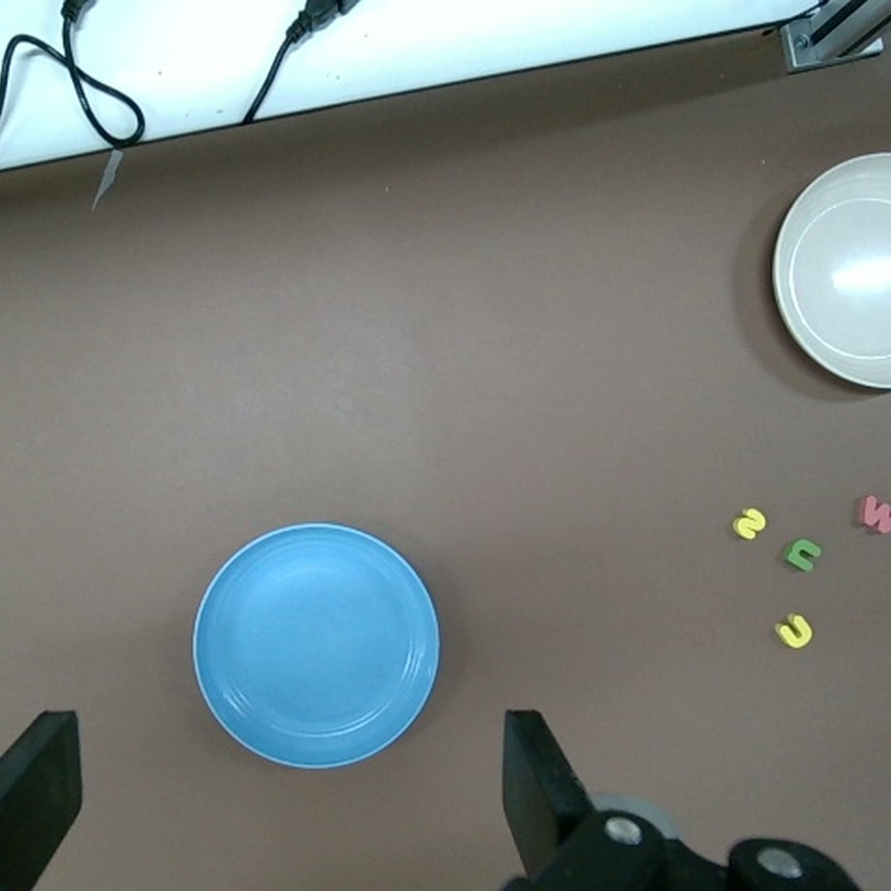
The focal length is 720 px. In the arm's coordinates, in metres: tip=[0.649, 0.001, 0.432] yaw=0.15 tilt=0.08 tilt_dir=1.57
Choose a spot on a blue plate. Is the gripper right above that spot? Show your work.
Blue plate: pixel (316, 632)
Going straight down, the gripper lands at: (322, 525)
Error right in the image ≈ -0.008 m
Error up in the image ≈ -0.090 m
Image right, in the arm's axes = (cos(yaw), sin(yaw)) = (cos(0.15), sin(0.15)) = (0.989, 0.149)
Image up, in the arm's axes = (-sin(yaw), cos(yaw)) = (-0.149, 0.989)
Move = error right · image right + error up · image up = -0.008 · (0.989, 0.149) + (-0.090) · (-0.149, 0.989) = (0.005, -0.090) m
Goal = tip + move = (0.649, 0.001) + (0.005, -0.090) = (0.654, -0.089) m
Distance to move = √(0.005² + (-0.090)²) = 0.090 m
Lined up (within 0.02 m)? 0.090 ≥ 0.02, so no
